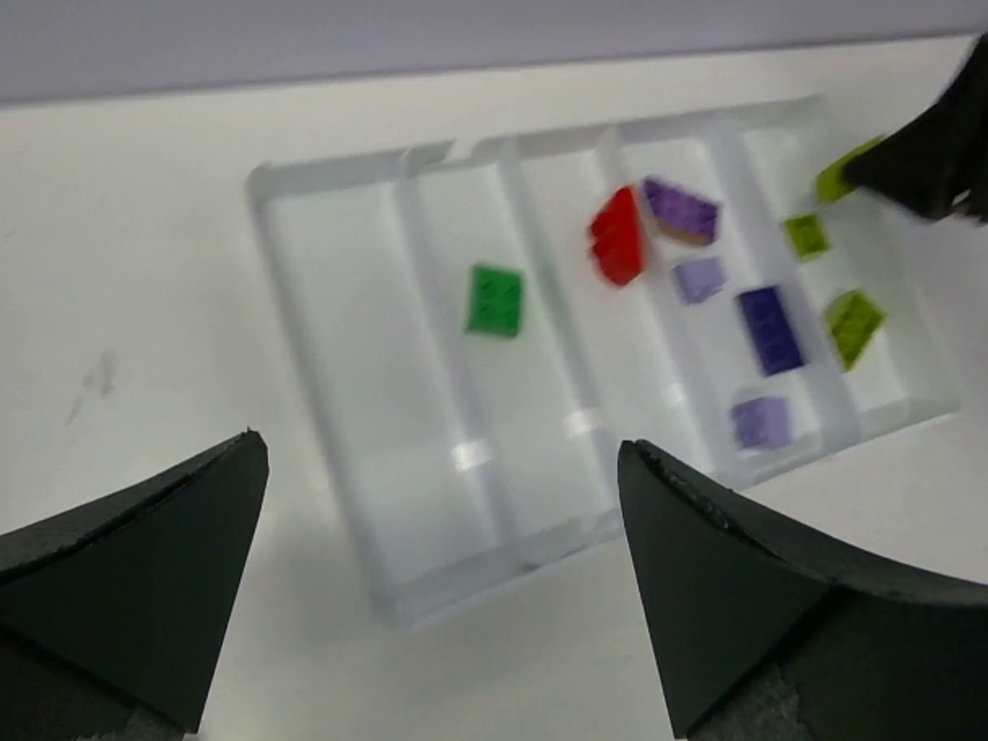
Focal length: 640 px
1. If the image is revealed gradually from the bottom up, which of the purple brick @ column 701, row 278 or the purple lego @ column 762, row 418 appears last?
the purple brick
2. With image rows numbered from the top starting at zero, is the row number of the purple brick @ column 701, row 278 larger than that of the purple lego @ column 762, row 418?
no
